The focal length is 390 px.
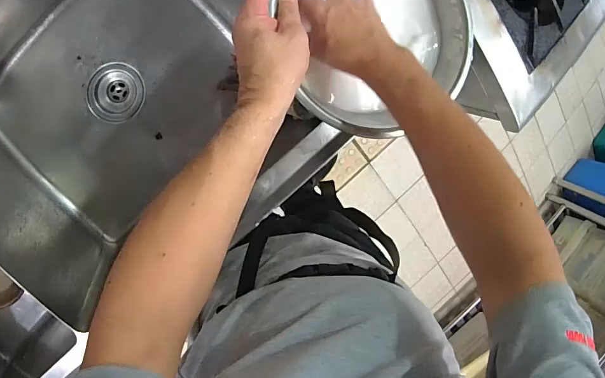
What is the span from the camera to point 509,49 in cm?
59.4

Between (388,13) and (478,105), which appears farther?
(478,105)

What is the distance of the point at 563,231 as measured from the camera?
1.764 m

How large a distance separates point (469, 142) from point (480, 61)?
398 millimetres

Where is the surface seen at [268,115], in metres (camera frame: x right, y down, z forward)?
(-0.029, -0.064, 0.338)

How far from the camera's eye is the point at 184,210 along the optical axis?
28.9 centimetres

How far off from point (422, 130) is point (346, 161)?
46.98 inches

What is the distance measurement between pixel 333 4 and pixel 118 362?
1.250 feet

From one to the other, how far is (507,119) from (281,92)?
52.1cm

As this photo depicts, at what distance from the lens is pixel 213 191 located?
307mm

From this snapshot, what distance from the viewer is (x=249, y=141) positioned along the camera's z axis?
1.080 ft

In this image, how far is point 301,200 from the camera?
1349 millimetres

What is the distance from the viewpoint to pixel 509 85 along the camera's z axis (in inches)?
24.03

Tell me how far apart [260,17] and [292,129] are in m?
0.278

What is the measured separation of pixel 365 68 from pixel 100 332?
327 millimetres

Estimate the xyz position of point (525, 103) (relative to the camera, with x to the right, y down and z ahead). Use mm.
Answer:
(422, -156, 638)

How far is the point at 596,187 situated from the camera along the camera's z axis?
6.407ft

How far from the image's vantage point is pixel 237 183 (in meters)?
0.328

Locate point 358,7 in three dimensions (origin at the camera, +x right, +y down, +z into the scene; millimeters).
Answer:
(62, -191, 380)
